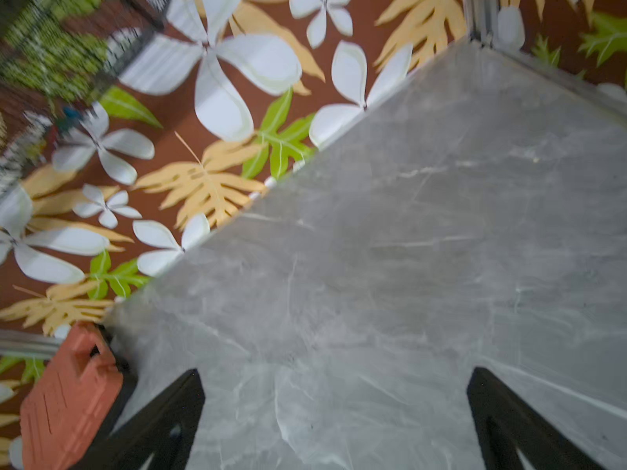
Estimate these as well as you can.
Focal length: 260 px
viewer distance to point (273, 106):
46.2 centimeters.
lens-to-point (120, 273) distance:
65.2 centimeters.
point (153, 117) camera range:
43.5 centimeters.
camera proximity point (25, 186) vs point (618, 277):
Point (618, 277).
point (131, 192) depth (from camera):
51.7 centimeters.
